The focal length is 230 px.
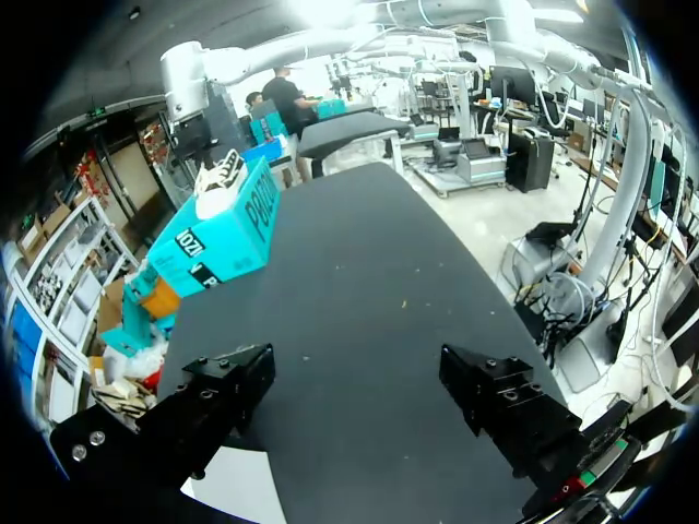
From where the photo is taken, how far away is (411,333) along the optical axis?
1.008 ft

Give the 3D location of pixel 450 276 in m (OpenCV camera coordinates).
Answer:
(0.155, 0.014, 0.358)

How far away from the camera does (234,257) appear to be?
1.463ft

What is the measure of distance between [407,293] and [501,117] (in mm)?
2303

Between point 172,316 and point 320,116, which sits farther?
point 320,116

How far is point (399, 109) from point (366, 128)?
319.0cm

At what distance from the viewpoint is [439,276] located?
0.365m

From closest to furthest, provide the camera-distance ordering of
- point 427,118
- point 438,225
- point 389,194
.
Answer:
point 438,225 < point 389,194 < point 427,118

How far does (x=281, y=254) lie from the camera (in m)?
0.502

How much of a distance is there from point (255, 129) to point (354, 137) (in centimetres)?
97.9

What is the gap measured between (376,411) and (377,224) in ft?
1.232

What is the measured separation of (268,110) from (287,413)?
2.053 metres

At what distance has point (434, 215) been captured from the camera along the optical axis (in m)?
0.482

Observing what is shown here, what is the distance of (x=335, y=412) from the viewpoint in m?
0.251

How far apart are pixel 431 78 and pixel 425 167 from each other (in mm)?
2180

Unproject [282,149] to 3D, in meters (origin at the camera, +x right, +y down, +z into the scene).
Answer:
(-0.510, -0.827, 1.391)

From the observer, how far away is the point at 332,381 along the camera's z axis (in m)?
0.282

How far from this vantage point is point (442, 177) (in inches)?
76.44

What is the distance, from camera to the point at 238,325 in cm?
38.5

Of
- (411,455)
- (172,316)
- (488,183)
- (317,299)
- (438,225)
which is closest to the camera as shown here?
(411,455)

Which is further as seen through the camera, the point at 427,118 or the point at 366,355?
the point at 427,118

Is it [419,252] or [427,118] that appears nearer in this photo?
[419,252]

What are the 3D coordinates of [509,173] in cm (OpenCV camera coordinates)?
(149.8, -93.1, 175.1)
